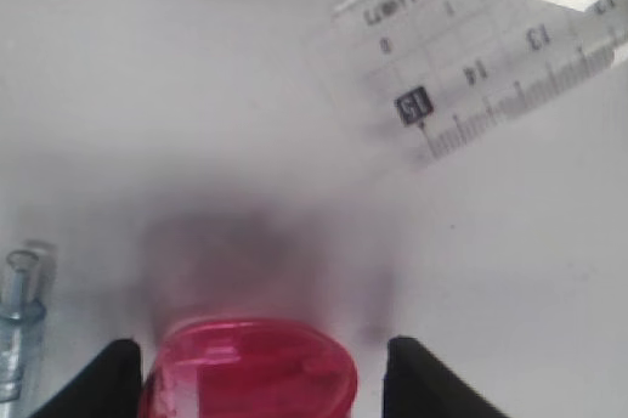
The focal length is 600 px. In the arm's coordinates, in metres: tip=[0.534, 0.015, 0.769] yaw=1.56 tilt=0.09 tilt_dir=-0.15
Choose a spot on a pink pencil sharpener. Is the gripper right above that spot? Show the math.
Pink pencil sharpener: pixel (250, 414)
Where the gripper would land: (265, 381)
Gap right in the image ≈ -0.002 m
Gap up in the image ≈ 0.010 m, after correcting for the viewing angle (in raw pixels, the point is below the landing spot)
Image right, in the arm's axes = (cos(yaw), sin(yaw)) = (cos(1.56), sin(1.56)) = (0.011, 1.000)
Image up, in the arm's axes = (-sin(yaw), cos(yaw)) = (-1.000, 0.011)
Move = gap right × image right + gap up × image up = -0.002 × (0.011, 1.000) + 0.010 × (-1.000, 0.011) = (-0.010, -0.002) m
Goal = tip + move = (0.534, 0.015) + (-0.010, -0.002) = (0.524, 0.013) m
Distance to move = √((-0.010)² + (-0.002)²) = 0.010 m
Lined up (within 0.02 m)? 0.010 < 0.02, so yes
